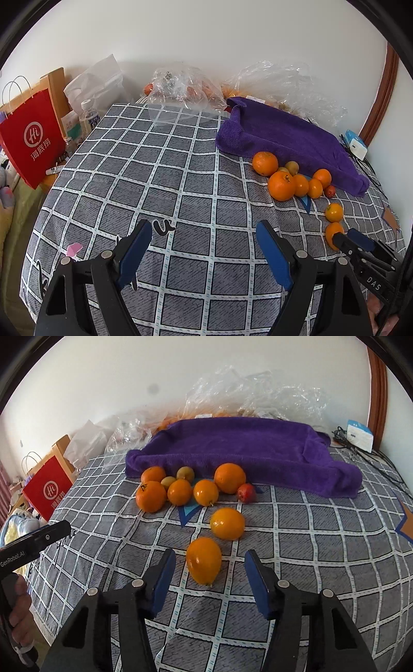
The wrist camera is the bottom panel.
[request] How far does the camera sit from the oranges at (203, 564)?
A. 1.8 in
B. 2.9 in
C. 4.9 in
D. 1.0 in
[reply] C
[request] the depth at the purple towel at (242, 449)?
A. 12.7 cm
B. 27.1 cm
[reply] B
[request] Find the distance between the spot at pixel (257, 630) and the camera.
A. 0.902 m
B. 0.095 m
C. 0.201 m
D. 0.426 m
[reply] B
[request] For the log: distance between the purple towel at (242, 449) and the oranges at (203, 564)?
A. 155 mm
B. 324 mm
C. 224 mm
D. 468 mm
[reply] C
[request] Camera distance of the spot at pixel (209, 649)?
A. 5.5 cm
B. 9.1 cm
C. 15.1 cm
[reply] B
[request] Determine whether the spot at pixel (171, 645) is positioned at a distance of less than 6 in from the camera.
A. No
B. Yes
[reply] B
